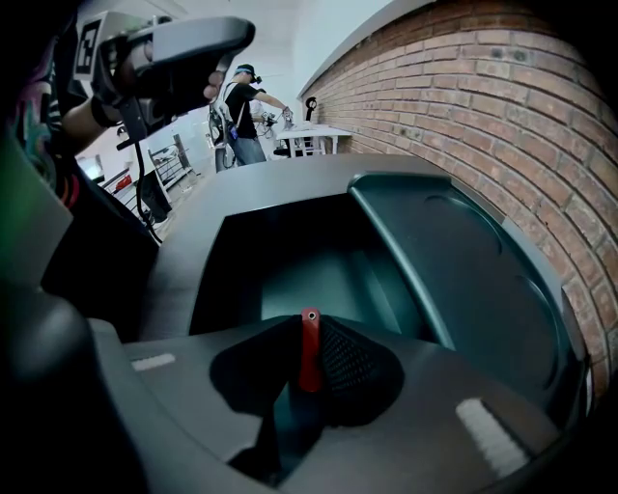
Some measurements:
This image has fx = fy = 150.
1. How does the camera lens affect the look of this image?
The wide-angle lens bends straight lines into curves and leaves the corners dark.
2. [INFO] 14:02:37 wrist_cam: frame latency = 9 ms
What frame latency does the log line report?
9 ms
3. Find the distance between the dark green box at (290,265) and the camera.
16.9 cm
4. Give me the range from the camera to pixel (440,198).
11.3 cm
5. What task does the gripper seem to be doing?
It seems to be moving a small item into or out of an open dark container.
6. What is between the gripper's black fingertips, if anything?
A small red object with a hole near its end
